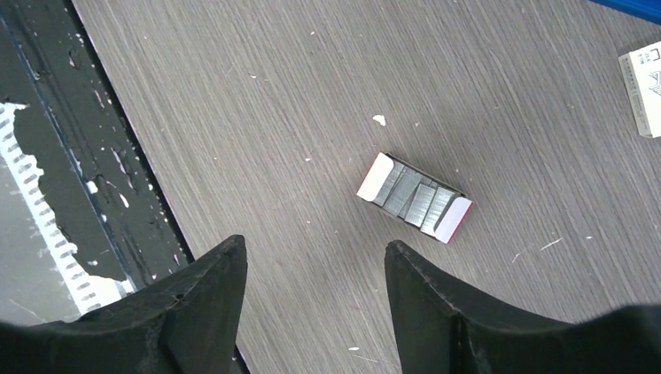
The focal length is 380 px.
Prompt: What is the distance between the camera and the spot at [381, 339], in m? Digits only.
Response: 0.305

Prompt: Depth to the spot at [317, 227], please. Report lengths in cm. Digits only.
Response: 30.5

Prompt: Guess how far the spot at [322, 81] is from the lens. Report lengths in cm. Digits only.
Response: 29.4

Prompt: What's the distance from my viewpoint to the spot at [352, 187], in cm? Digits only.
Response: 29.8

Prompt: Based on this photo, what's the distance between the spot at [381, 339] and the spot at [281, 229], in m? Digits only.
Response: 0.120

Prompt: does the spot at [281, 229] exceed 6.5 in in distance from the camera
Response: yes

